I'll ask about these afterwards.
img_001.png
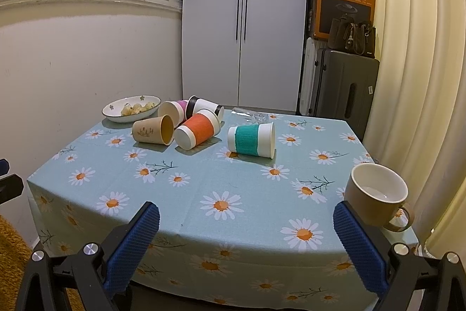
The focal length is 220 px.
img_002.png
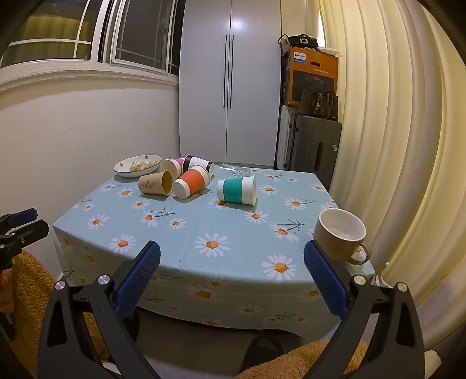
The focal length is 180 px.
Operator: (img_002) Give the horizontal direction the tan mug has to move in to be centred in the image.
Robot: Left.
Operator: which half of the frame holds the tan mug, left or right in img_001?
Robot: Right.
